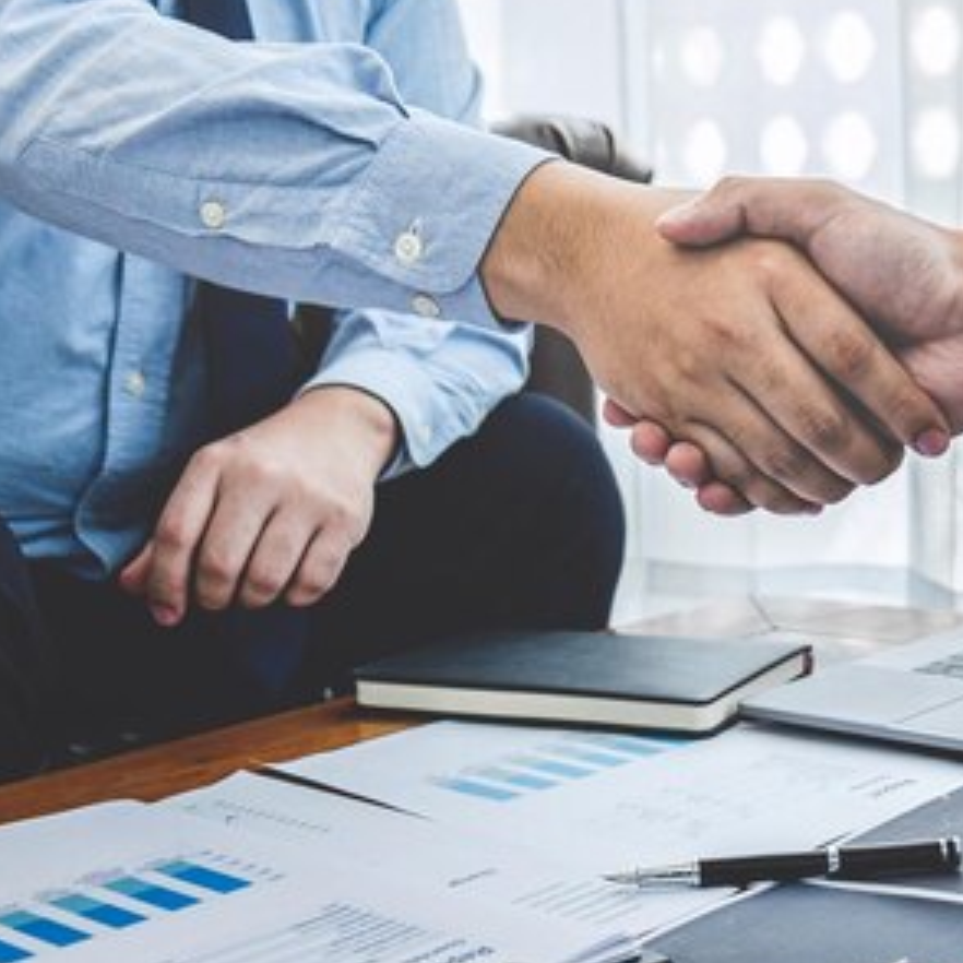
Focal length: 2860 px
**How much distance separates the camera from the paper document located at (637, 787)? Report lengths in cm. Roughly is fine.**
roughly 97 cm

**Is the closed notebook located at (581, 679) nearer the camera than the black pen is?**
nope

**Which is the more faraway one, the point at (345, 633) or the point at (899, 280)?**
the point at (345, 633)

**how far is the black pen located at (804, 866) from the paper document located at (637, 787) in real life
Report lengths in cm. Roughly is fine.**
roughly 12 cm

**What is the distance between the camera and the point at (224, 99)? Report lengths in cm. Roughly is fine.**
roughly 106 cm

